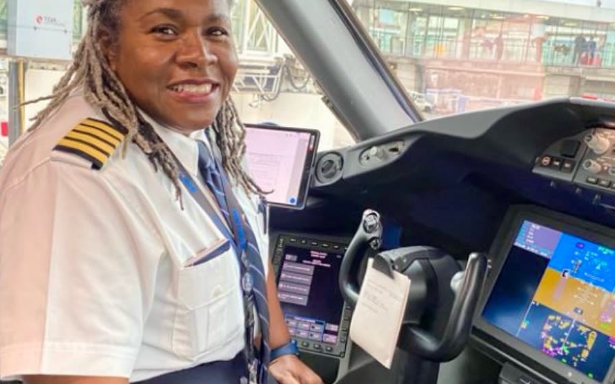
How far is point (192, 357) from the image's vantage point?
103 centimetres

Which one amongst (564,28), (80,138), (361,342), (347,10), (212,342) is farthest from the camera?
(347,10)

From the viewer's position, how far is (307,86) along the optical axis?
230 centimetres

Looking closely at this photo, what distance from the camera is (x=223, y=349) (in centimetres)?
110

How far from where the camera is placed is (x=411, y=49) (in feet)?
7.01

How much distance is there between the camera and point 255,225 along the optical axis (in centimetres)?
126

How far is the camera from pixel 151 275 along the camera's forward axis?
91cm

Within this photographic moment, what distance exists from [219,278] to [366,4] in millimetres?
1435

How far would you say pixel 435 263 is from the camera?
4.44 feet

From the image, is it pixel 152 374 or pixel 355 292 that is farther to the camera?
pixel 355 292

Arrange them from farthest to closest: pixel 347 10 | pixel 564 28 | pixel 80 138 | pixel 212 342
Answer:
pixel 347 10
pixel 564 28
pixel 212 342
pixel 80 138

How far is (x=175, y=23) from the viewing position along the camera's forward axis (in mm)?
986

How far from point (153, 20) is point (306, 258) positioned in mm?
1129

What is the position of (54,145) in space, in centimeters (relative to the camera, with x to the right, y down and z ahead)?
(-37, -7, 88)

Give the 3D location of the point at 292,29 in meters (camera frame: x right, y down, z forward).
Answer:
(-0.05, -0.56, 2.11)

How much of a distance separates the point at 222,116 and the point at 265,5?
0.89m

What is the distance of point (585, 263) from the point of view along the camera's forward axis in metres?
1.44

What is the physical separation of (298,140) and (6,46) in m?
1.27

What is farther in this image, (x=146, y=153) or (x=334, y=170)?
(x=334, y=170)

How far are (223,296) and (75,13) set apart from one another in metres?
1.35

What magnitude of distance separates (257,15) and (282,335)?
3.95 ft

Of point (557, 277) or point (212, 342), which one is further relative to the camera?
point (557, 277)

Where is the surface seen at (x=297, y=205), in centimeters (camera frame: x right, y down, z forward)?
(-3, 4, 190)
